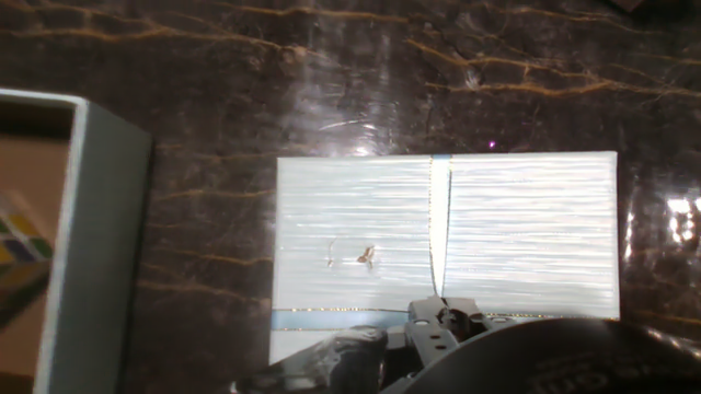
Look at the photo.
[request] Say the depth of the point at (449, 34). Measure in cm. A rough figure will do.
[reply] roughly 29 cm
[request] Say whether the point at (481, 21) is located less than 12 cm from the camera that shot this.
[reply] no
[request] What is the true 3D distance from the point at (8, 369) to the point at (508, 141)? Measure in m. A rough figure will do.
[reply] roughly 0.31 m
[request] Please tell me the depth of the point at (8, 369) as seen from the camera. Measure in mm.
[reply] roughly 276 mm
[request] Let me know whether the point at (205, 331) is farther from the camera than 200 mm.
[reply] yes
